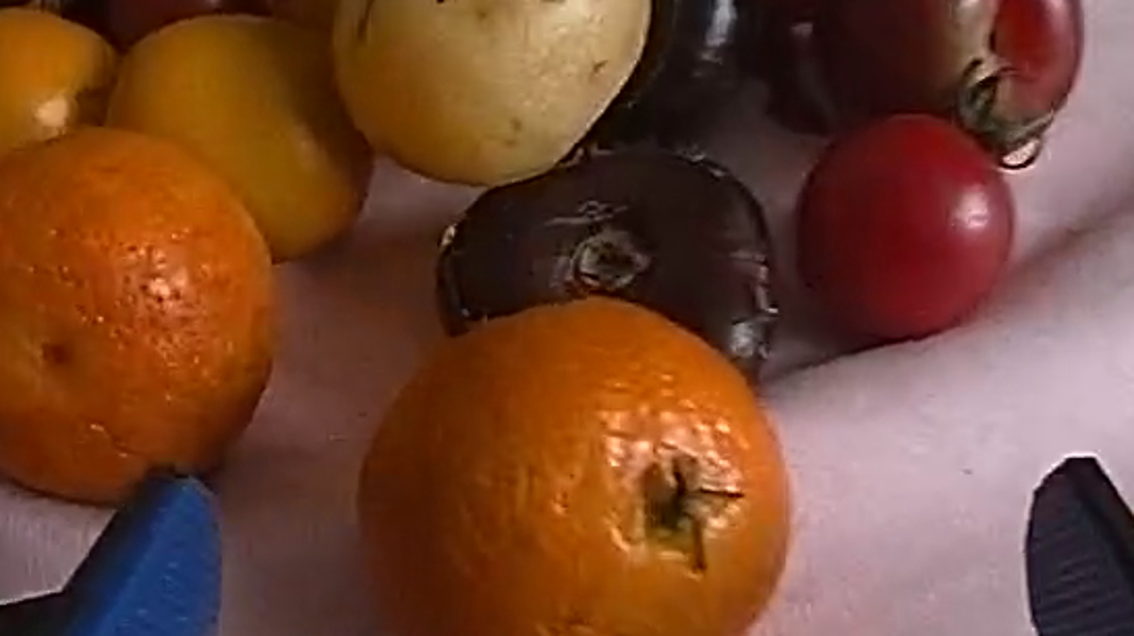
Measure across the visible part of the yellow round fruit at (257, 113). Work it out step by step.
Actual size ≈ 4.0 cm
Opposite edges: (156, 31), (364, 200)
Size in pixels = √((364 - 156)² + (200 - 31)²) = 268 px
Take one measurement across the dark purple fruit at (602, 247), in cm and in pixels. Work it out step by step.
Actual size ≈ 4.2 cm
Opposite edges: (455, 225), (775, 274)
Size in pixels = √((775 - 455)² + (274 - 225)²) = 324 px
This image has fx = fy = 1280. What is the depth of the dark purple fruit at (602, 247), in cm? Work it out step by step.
Distance = focal length · actual size / size in pixels = 1280 · 4.2 / 324 = 16.6 cm
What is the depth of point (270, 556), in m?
0.149
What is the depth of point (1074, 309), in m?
0.170
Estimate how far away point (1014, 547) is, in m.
0.146
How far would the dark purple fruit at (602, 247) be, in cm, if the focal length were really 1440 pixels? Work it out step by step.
Distance = focal length · actual size / size in pixels = 1440 · 4.2 / 324 = 18.7 cm
